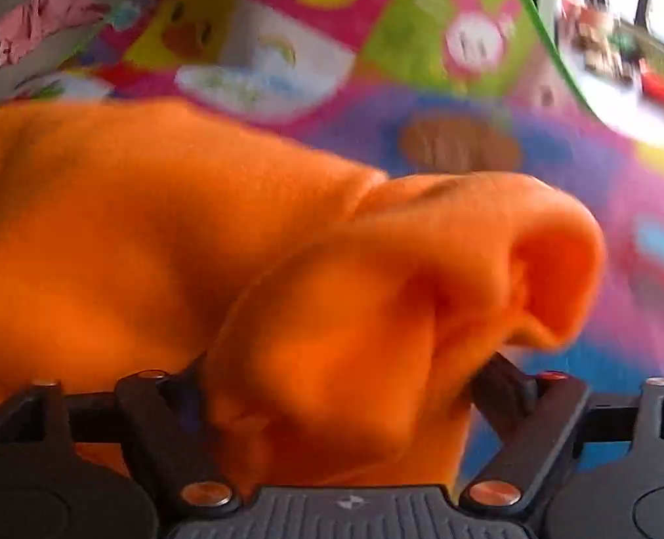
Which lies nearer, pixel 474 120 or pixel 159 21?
pixel 474 120

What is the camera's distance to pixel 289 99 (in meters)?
0.356

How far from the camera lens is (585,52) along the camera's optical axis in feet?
7.580

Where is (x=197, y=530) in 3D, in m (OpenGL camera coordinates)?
(-0.016, -0.032, -0.052)

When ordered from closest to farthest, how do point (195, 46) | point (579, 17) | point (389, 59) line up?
1. point (389, 59)
2. point (195, 46)
3. point (579, 17)

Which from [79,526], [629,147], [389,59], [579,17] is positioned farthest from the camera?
[579,17]

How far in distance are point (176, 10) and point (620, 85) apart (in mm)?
2218

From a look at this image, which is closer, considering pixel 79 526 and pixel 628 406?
pixel 79 526

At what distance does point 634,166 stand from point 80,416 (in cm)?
35.2

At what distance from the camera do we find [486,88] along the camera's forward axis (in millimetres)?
579

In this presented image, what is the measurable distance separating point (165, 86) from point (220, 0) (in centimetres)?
31.8

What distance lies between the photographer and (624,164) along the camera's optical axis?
293mm

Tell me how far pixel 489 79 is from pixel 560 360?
497 mm

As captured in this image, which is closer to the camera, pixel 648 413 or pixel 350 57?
pixel 648 413

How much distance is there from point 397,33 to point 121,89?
347mm

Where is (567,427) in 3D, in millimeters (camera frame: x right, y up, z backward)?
(39, -27, -72)

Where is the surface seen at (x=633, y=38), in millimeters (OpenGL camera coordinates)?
(1835, 1382, -2317)

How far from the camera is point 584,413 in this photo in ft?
0.262

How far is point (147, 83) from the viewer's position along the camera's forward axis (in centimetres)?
38.9

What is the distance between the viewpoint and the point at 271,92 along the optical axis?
1.200ft

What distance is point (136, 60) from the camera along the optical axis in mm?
698

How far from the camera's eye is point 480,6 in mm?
533

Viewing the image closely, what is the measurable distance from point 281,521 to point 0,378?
140 mm
